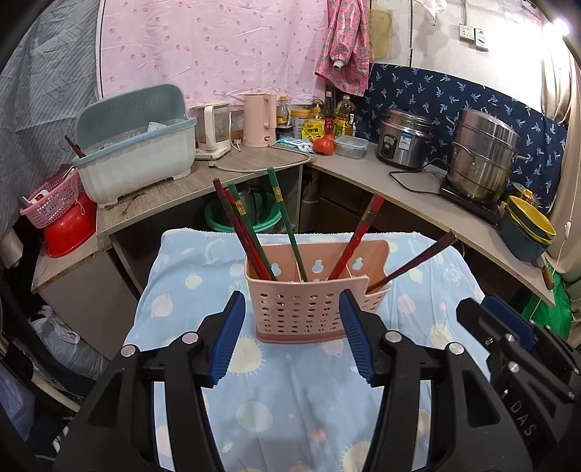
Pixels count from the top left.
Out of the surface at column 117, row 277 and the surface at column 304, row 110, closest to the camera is the surface at column 117, row 277.
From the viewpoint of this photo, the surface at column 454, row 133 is 61.5 centimeters away.
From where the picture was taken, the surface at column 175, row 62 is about 56.7 centimeters away.
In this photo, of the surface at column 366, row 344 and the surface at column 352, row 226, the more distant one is the surface at column 352, row 226.
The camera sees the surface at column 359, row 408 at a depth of 22.9 centimeters.
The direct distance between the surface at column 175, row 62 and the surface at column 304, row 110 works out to 66.7 centimeters.
